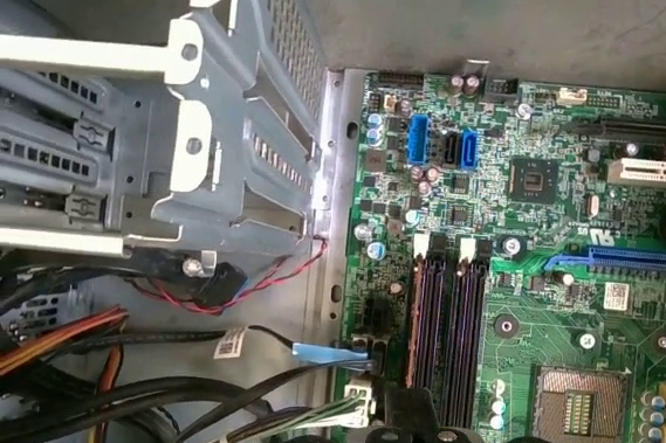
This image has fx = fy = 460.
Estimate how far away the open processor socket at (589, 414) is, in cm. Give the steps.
True span ≈ 4.3 cm
Edges: (534, 409), (622, 418)
Apparent span = √((622 - 534)² + (418 - 409)²) = 88 px
Depth = focal length · true span / apparent span = 460 · 4.3 / 88 = 22.5 cm
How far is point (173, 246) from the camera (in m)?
0.10
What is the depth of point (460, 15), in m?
0.18
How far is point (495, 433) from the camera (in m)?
0.22
